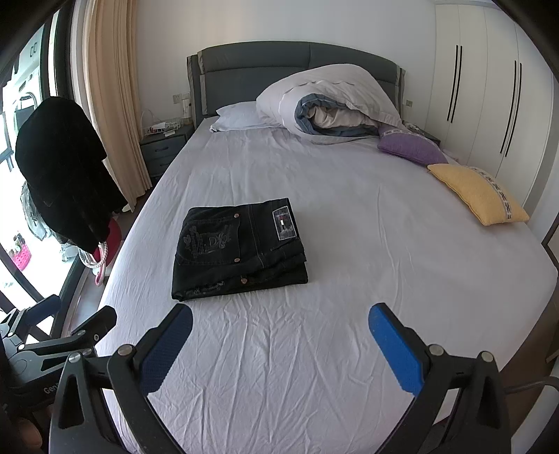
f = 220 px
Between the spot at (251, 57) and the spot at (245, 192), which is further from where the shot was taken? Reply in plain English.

Comparing the spot at (251, 57) and the spot at (245, 192), the more distant object is the spot at (251, 57).

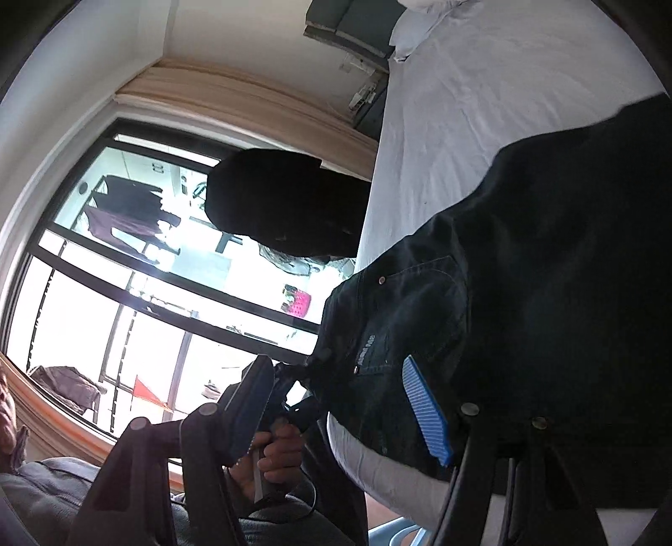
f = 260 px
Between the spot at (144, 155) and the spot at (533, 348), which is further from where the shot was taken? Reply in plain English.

Comparing the spot at (144, 155) and the spot at (533, 348), the more distant object is the spot at (144, 155).

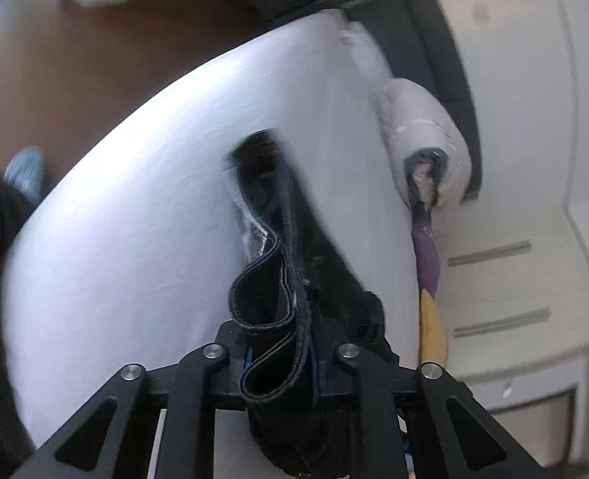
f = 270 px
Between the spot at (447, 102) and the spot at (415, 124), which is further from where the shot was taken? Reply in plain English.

Comparing the spot at (447, 102) and the spot at (415, 124), the more distant object is the spot at (447, 102).

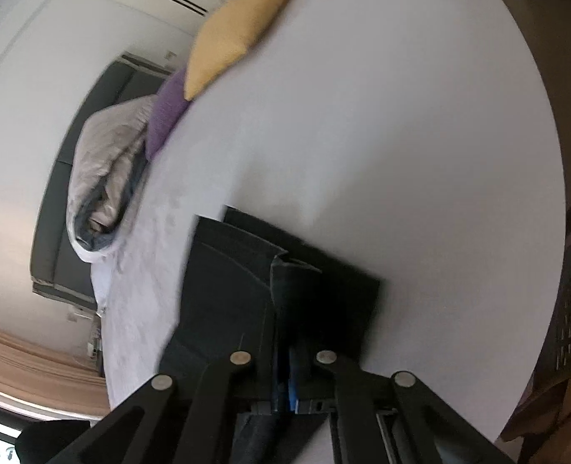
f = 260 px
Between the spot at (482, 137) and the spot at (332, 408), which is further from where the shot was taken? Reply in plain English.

Comparing the spot at (482, 137) and the spot at (332, 408), the more distant object is the spot at (482, 137).

